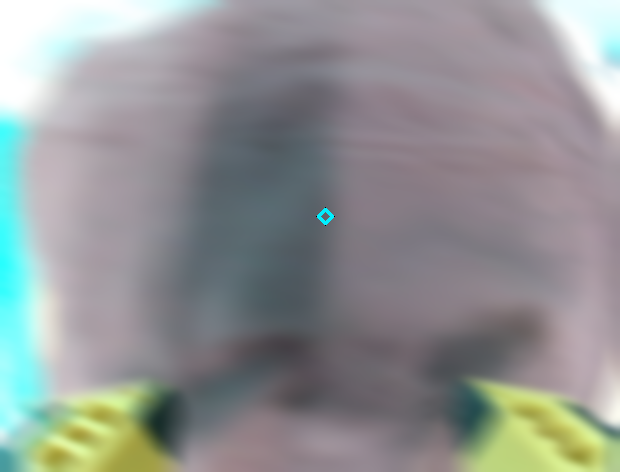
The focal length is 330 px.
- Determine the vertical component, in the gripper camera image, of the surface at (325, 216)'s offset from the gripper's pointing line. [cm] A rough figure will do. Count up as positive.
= 3
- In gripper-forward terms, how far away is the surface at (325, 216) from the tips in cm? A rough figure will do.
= 7
